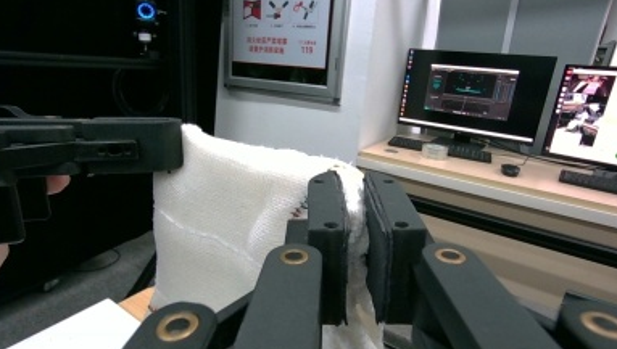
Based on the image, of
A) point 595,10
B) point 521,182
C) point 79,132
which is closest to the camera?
point 79,132

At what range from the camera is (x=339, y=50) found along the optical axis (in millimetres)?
1353

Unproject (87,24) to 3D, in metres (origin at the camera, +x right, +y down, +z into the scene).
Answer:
(-0.778, -0.529, 1.259)

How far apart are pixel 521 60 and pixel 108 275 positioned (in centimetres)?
211.3

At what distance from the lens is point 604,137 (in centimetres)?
124.9

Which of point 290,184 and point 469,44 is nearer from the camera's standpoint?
point 290,184

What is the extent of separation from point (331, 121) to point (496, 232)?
776mm

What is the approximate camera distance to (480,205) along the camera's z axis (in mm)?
1208

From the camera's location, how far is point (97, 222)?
5.527 ft

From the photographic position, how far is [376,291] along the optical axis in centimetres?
8.6

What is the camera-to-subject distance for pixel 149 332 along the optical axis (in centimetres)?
5.2

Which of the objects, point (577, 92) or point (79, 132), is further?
point (577, 92)

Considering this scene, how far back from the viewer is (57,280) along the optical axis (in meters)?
1.618

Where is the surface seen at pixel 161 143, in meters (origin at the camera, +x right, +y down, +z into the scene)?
(-0.068, -0.014, 0.166)

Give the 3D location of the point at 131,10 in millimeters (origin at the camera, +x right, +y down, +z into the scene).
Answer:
(-681, -632, 1367)

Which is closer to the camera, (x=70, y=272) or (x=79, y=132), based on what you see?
(x=79, y=132)

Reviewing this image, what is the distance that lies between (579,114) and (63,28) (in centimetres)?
187.1

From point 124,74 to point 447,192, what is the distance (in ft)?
4.361

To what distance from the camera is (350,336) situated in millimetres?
92

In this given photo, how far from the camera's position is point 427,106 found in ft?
5.374

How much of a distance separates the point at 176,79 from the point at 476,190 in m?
1.235

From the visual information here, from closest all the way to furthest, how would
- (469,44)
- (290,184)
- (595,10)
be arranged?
(290,184)
(595,10)
(469,44)

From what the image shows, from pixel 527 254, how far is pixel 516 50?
94.1cm
